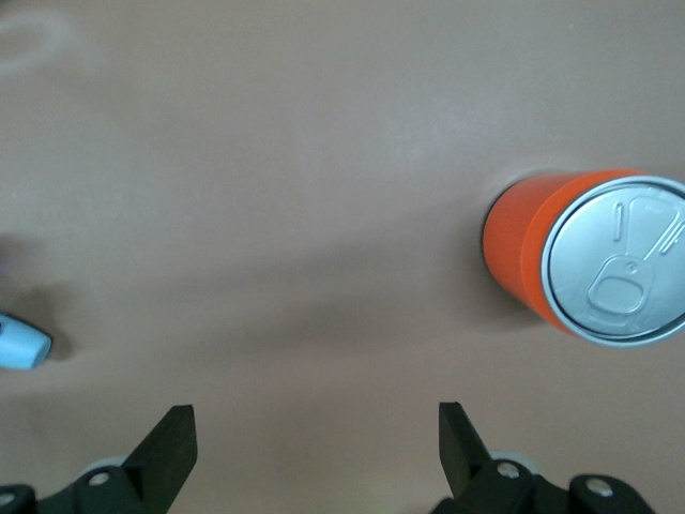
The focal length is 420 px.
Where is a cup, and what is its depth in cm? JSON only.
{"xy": [18, 342], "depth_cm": 64.2}
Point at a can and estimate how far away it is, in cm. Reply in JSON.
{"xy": [600, 257], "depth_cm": 39.0}
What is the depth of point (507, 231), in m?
0.49
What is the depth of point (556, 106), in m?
0.55
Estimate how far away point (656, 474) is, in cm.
63.7
